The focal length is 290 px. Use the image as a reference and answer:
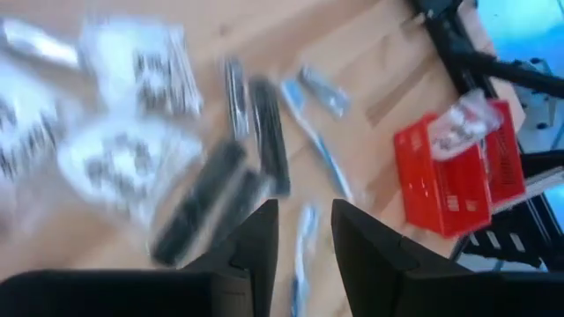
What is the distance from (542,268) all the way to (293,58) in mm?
647

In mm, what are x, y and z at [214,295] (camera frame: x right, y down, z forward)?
(-8, 16, 34)

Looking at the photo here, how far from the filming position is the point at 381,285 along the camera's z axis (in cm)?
6.6

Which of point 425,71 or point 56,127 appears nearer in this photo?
point 56,127

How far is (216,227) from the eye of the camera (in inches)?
10.19

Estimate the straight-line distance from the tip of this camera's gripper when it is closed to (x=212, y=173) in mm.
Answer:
170

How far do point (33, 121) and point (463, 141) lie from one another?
0.43 meters

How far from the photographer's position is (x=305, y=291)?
0.29m

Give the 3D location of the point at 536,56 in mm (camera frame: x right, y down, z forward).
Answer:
(2296, -951, 2569)

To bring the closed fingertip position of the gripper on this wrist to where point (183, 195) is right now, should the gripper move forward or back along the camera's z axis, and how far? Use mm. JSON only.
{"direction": "forward", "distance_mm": 139}

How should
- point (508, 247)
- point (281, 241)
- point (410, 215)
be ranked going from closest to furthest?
point (281, 241), point (410, 215), point (508, 247)

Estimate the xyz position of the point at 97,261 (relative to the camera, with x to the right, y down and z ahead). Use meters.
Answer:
(-0.140, 0.076, 0.212)

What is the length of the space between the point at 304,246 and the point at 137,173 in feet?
0.58

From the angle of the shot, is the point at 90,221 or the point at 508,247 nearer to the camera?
the point at 90,221

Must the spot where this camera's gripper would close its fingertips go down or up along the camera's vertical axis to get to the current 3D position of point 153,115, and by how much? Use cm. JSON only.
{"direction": "up", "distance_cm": 5.5}

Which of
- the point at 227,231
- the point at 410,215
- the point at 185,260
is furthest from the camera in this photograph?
the point at 410,215

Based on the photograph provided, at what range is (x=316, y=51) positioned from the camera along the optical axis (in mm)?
342

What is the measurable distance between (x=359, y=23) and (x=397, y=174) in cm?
21.2

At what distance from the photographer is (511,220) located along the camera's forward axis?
21.72 inches

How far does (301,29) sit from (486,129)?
0.26 m

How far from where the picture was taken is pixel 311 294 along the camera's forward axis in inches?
11.76

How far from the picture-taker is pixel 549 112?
101.79 inches

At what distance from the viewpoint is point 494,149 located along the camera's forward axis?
46.6 cm

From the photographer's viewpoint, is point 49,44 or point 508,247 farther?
point 508,247

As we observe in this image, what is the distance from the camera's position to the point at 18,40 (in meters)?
0.20

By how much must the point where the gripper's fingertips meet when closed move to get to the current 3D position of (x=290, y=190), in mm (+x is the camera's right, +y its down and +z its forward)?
(-3, 12, 192)
